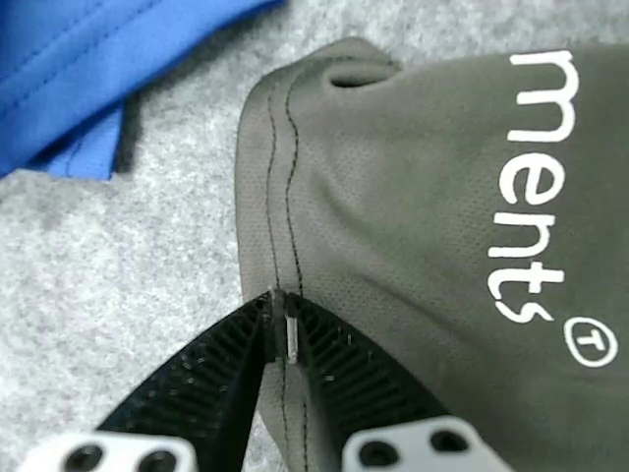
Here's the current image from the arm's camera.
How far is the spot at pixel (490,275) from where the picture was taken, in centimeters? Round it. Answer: 13
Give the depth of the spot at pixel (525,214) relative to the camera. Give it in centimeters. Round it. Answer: 13
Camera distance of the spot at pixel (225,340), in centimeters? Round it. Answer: 10
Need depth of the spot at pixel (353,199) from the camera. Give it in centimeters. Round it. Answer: 13
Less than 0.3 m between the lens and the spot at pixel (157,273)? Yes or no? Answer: Yes
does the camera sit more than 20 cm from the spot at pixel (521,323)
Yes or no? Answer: No
